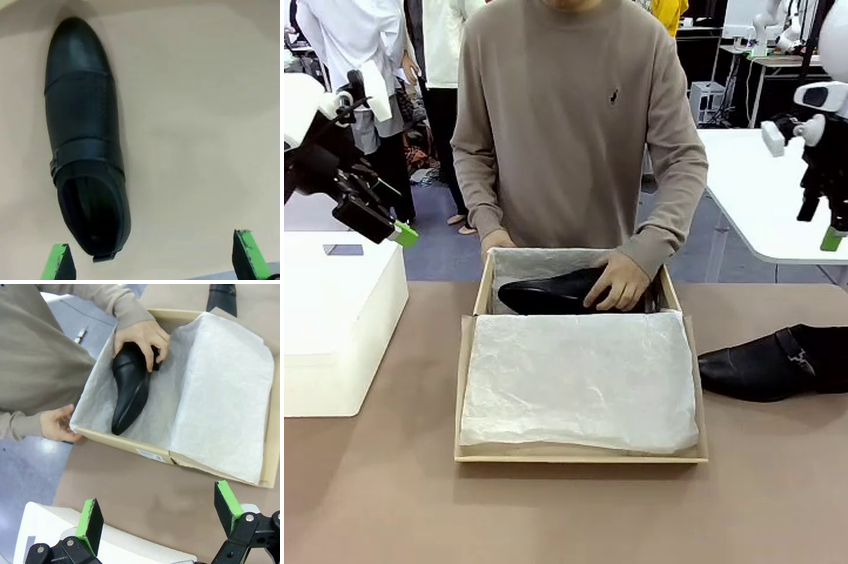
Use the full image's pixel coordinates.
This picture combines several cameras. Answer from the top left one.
How far into the scene is the shoe near (86, 134), counting from the camera? Round it. Answer: 12 in
how wide the shoe near (86, 134) is? Round it. Answer: 3 in
